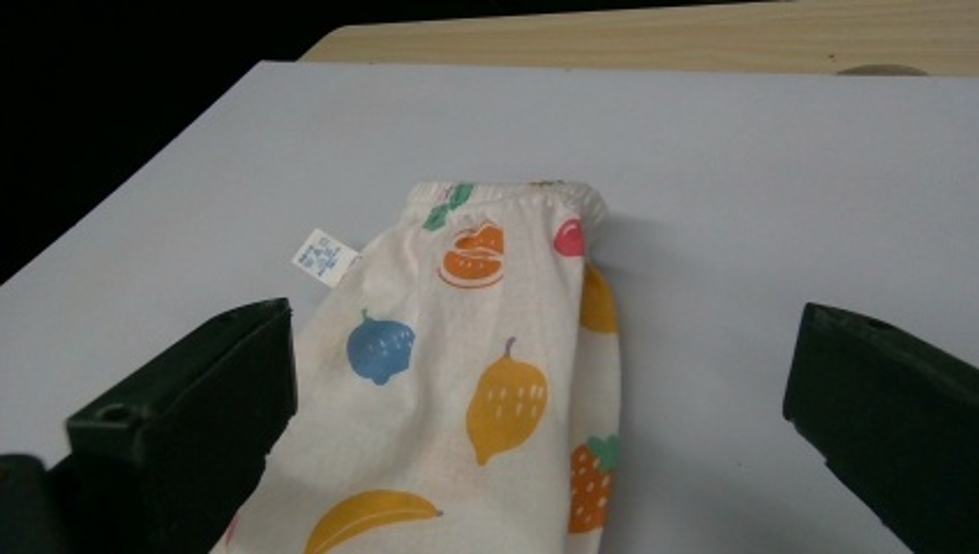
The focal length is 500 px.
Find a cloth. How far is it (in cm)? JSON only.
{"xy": [444, 453], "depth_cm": 17.2}
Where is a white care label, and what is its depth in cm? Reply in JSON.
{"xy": [324, 259], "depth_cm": 25.5}
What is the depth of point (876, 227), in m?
0.166
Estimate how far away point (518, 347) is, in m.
0.159
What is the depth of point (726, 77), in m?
0.241
